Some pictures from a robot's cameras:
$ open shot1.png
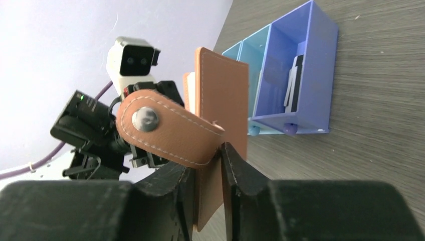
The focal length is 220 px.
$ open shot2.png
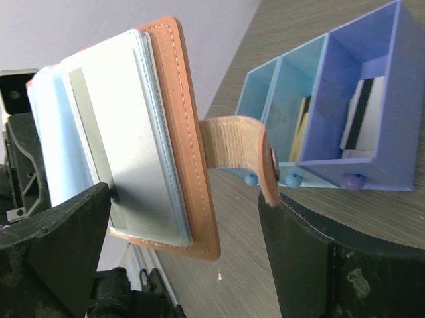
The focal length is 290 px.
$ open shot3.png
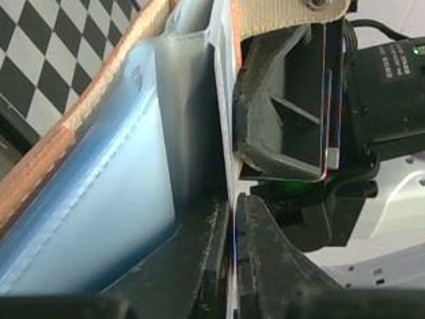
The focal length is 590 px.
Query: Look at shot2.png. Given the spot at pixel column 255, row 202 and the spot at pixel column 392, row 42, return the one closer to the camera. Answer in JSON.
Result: {"value": "spot at pixel column 392, row 42"}
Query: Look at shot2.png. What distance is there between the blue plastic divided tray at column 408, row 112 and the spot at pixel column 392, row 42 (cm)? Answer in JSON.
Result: {"value_cm": 6.5}
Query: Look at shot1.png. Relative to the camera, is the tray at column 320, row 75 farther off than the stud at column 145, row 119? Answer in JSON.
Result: {"value": true}
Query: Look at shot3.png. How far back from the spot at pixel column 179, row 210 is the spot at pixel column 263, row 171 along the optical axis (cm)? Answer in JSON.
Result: {"value_cm": 9.5}
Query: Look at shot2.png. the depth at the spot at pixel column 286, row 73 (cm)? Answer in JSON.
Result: {"value_cm": 40.2}
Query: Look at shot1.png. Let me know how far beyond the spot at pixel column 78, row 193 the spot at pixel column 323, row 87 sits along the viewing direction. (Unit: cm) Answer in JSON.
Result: {"value_cm": 25.2}
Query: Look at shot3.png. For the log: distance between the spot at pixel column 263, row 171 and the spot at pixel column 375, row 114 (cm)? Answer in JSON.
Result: {"value_cm": 13.0}
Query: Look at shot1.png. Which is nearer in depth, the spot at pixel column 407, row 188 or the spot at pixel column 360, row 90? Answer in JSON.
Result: {"value": "spot at pixel column 407, row 188"}
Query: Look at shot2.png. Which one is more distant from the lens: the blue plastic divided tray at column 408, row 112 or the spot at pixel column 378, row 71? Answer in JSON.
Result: {"value": "spot at pixel column 378, row 71"}
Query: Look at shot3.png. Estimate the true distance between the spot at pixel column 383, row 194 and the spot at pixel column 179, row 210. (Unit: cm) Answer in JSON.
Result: {"value_cm": 27.8}
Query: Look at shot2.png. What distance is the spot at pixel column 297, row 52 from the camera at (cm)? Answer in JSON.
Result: {"value_cm": 38.6}
